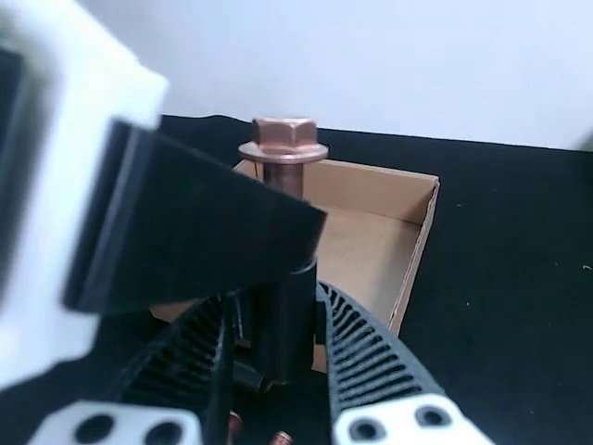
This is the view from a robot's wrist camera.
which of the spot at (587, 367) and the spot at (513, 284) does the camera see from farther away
spot at (513, 284)
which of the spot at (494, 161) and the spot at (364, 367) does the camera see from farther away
spot at (494, 161)
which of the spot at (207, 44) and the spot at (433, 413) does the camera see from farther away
spot at (207, 44)
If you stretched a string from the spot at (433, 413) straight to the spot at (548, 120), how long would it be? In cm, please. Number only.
39.6
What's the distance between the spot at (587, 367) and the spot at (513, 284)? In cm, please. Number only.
6.6
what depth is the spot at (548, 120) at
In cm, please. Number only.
39.0
